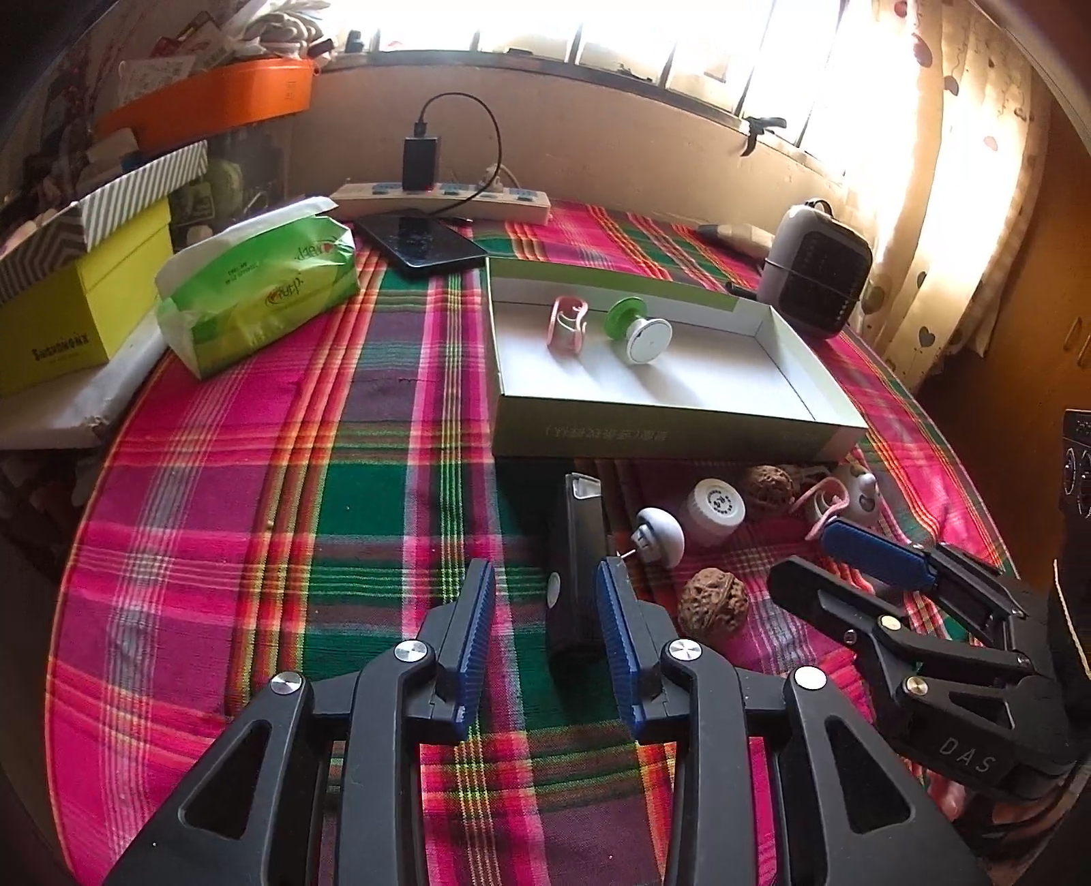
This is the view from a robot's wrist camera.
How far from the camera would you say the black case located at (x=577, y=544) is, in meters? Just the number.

0.139

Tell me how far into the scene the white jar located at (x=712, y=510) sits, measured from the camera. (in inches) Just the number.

6.7

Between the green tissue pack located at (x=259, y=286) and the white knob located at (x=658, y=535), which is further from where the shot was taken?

green tissue pack

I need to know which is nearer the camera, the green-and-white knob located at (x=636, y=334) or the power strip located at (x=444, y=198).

green-and-white knob

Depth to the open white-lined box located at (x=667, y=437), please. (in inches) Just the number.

7.6

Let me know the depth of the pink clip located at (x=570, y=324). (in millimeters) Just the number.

254

